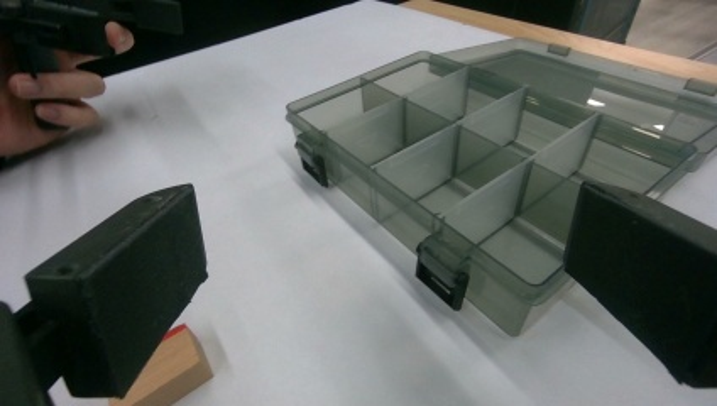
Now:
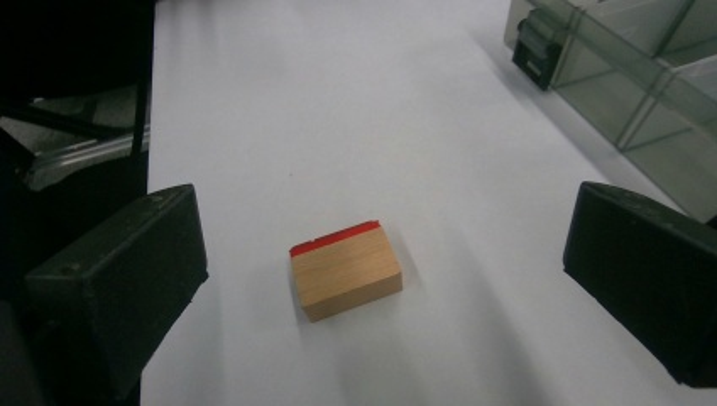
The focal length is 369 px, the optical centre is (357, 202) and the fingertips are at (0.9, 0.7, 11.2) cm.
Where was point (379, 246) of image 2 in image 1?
[179, 347]
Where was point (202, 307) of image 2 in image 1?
out of view
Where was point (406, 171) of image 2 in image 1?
[221, 275]
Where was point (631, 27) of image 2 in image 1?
[362, 139]
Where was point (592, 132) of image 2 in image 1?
[361, 212]
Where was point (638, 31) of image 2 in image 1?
[368, 140]
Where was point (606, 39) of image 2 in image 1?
[340, 151]
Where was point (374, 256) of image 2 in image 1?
[172, 358]
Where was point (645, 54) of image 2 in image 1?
[362, 163]
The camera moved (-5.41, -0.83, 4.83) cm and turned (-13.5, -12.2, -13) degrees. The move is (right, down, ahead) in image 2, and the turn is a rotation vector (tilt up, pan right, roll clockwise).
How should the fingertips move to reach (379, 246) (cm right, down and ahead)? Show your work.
In image 1: (179, 347)
Lens distortion: small
With the camera's turn undone = (179, 347) rotated by (13.5, 12.2, 13) degrees = (259, 217)
Disparity in x = 259 - 379 = -120 px
Pixels from centre = 259 - 357 = -98 px
Depth = (focal length * move right - pixels from centre * move ahead) / disparity = (369 * (-5.41) - (-98) * 4.83) / (-120) = (-1996.29 - (-473.34)) / (-120) = -1522.95 / (-120) = 12.7 cm
Right of the camera = (x - centre x) * depth / focal length = (379 - 357) * 12.7 / 369 = 0.8 cm
Down from the camera = (y - centre y) * depth / focal length = (246 - 202) * 12.7 / 369 = 1.5 cm
Offset = (right, down, depth) - fingertips = (0.8, 1.5, 12.7) - (0.9, 0.7, 11.2) = (-0.1, 0.8, 1.5) cm
Between the fingers? maybe
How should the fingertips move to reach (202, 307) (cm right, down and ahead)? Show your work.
In image 1: out of view, so can't triangulate
Estimated depth: about 14.0 cm
Right of the camera = (x - centre x) * depth / focal length = (202 - 357) * 14.0 / 369 = -5.9 cm
Down from the camera = (y - centre y) * depth / focal length = (307 - 202) * 14.0 / 369 = 4.0 cm
Offset = (right, down, depth) - fingertips = (-5.9, 4.0, 14.0) - (0.9, 0.7, 11.2) = (-6.8, 3.3, 2.8) cm
Between the fingers? no
